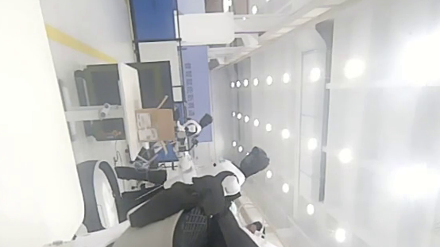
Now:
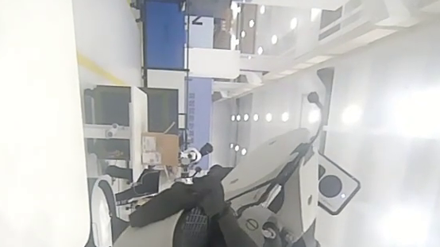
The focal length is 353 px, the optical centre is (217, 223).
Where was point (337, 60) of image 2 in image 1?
[336, 11]
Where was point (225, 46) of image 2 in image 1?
[218, 9]
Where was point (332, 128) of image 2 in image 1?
[335, 85]
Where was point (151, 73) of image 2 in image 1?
[142, 46]
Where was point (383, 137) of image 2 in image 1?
[388, 88]
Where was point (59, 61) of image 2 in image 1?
[30, 48]
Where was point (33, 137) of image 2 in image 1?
[11, 125]
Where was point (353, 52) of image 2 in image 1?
[352, 0]
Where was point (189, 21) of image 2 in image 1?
out of view
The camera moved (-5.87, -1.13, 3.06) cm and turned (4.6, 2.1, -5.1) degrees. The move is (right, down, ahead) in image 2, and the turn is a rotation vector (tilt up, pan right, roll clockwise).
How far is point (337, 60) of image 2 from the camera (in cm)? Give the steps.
In image 1: (336, 11)
Lens distortion: small
Corrected for the turn = (336, 11) rotated by (-4.6, -2.1, 5.1) degrees = (333, 60)
Shift in x = 333 - 337 = -4 px, too small to triangulate
Depth: about 615.1 cm
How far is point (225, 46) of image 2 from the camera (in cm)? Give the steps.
In image 1: (218, 9)
Lens distortion: small
Corrected for the turn = (218, 9) rotated by (-4.6, -2.1, 5.1) degrees = (222, 46)
Shift in x = 222 - 225 = -3 px, too small to triangulate
Depth: about 607.6 cm
